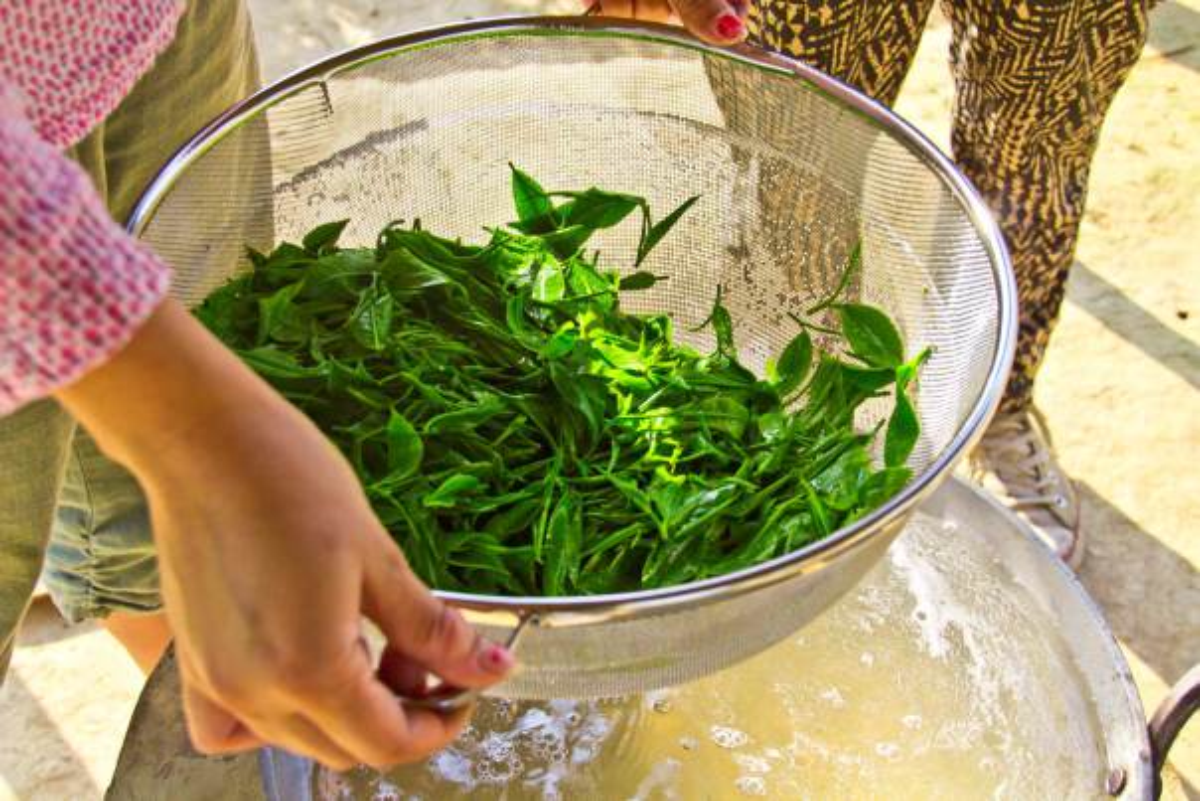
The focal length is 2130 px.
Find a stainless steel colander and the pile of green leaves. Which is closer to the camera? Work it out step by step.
Stainless steel colander: pixel (738, 239), depth ≈ 97.4 cm
Pile of green leaves: pixel (567, 402), depth ≈ 83.6 cm
Depths: 83.6 < 97.4
Closer: pile of green leaves
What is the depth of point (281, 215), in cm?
95.0
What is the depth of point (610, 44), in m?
0.95
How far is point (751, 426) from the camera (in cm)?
85.4
